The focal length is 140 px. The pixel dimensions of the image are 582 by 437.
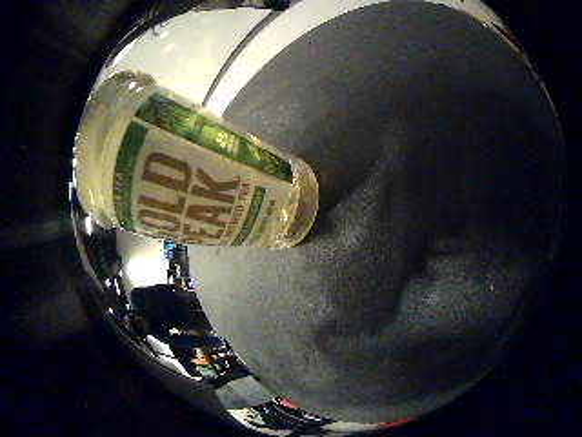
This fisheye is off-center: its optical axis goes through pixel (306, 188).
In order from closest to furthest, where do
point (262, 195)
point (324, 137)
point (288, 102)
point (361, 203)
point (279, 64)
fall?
point (262, 195)
point (361, 203)
point (324, 137)
point (288, 102)
point (279, 64)

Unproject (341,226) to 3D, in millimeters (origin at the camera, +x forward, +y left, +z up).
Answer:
(85, -14, -27)

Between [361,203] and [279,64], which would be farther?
[279,64]

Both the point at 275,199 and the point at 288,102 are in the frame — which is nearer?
the point at 275,199

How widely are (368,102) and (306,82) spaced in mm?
120

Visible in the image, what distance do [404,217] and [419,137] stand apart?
5.0 centimetres

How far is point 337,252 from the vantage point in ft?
0.265

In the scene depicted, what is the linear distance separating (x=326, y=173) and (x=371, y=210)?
0.141 ft

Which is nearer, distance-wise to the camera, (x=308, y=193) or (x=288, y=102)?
(x=308, y=193)

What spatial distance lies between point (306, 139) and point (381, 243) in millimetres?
107

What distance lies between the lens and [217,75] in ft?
1.512

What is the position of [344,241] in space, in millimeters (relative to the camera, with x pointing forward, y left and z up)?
(80, -16, -35)

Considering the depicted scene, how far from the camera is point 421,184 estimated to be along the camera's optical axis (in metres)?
0.064

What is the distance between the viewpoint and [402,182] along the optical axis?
71 mm

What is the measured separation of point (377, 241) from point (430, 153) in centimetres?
5.9

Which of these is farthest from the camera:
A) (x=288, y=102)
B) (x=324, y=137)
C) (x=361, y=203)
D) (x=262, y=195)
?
(x=288, y=102)

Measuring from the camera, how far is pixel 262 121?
0.210m

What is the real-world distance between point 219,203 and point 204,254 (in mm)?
330

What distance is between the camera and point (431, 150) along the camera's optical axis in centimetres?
6.5

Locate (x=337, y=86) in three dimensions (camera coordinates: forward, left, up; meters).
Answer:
(0.129, -0.019, 0.105)

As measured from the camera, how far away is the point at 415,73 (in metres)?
0.080

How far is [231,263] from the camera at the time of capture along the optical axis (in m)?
0.149

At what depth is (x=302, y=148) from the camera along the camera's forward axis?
12.7cm
